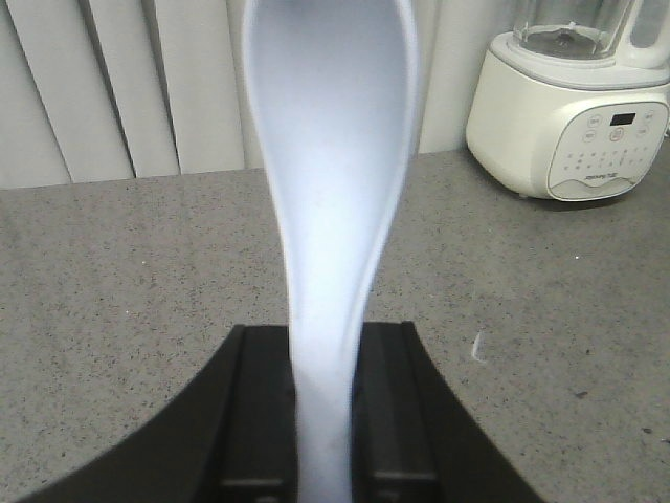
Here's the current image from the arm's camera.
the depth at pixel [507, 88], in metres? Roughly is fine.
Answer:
0.64 m.
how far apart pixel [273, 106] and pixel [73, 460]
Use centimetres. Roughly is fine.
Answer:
40 cm.
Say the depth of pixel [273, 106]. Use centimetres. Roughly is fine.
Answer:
11 cm.
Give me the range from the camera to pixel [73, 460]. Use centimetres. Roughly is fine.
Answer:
41 cm.
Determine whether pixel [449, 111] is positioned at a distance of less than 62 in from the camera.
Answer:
Yes.
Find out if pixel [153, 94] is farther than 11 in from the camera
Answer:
Yes.
